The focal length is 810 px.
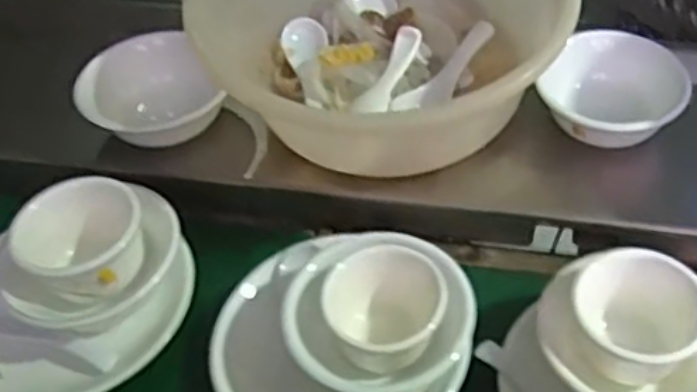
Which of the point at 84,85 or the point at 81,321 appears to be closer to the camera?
the point at 81,321

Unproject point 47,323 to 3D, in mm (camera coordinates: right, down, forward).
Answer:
(-187, 80, 533)

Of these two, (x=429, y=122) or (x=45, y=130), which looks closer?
(x=429, y=122)

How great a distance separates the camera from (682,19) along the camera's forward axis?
1496 mm

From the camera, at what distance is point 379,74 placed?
24.66 inches

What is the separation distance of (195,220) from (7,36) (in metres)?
0.30

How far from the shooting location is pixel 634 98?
0.59 meters

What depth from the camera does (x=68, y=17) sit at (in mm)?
829

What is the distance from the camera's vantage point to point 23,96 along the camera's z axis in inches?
32.86

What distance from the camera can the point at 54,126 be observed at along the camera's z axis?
0.85 metres

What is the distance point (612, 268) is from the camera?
0.48 meters

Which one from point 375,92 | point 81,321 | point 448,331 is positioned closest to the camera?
point 448,331

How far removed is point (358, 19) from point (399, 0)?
39 millimetres

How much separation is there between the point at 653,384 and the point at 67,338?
0.37m

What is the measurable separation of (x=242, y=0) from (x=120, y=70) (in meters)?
0.11

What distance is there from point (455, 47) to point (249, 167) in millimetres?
186

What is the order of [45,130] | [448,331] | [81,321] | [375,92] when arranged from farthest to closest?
1. [45,130]
2. [375,92]
3. [81,321]
4. [448,331]

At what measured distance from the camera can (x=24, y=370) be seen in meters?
0.55

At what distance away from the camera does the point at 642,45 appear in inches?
22.79

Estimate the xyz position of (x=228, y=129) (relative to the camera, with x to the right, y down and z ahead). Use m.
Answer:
(-0.091, -0.052, 0.637)

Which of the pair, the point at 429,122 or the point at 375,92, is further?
the point at 375,92

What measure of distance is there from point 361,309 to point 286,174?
5.45 inches

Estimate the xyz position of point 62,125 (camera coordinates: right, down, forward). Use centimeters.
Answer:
(-28.8, -7.2, 85.7)
